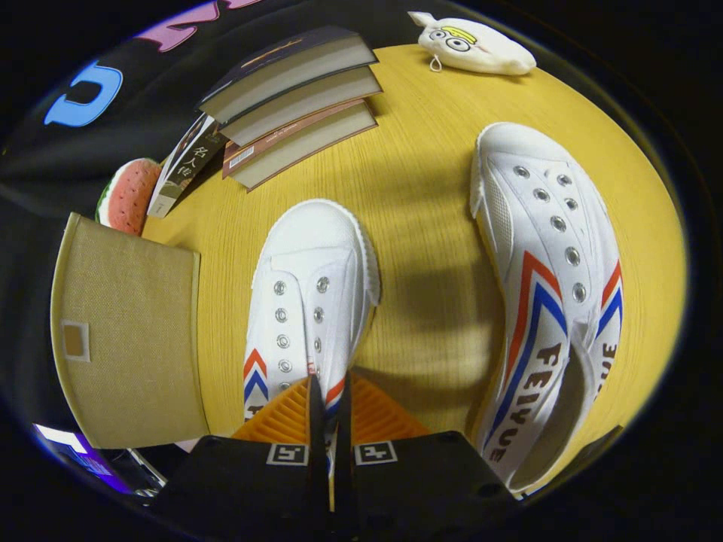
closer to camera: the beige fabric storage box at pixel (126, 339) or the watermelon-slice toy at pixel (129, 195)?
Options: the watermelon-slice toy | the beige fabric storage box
the beige fabric storage box
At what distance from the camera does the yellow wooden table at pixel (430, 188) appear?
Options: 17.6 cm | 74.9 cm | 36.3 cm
17.6 cm
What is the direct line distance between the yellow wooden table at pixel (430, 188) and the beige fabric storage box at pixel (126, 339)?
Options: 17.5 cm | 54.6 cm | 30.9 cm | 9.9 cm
30.9 cm
